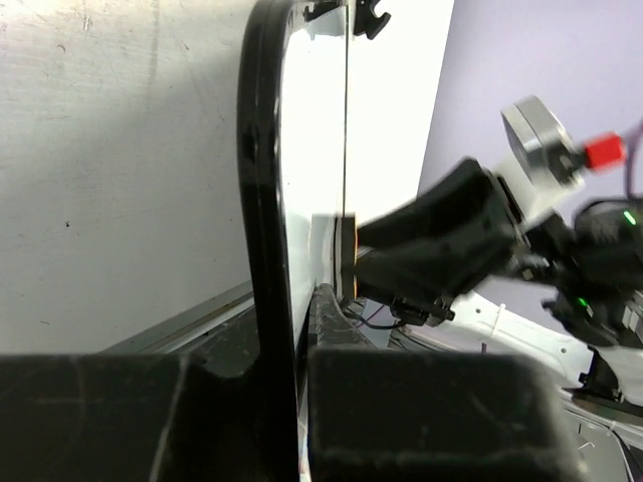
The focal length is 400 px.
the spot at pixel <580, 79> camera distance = 65.4 centimetres
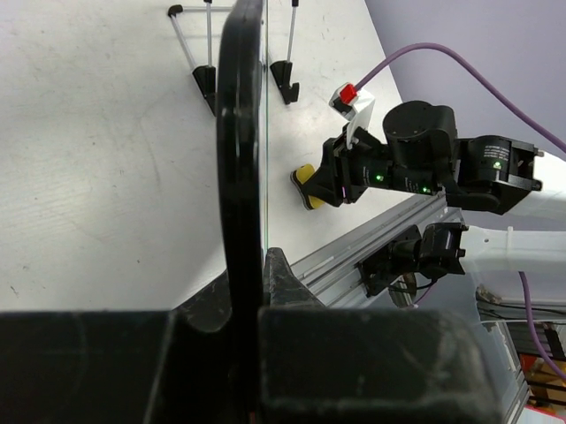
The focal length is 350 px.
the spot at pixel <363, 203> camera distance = 66.3 centimetres
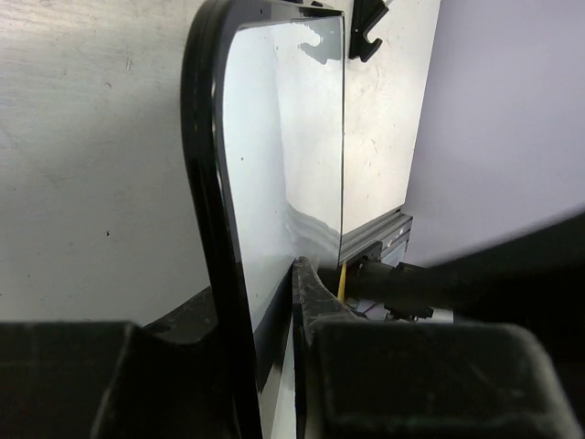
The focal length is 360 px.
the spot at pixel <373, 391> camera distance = 3.1 centimetres
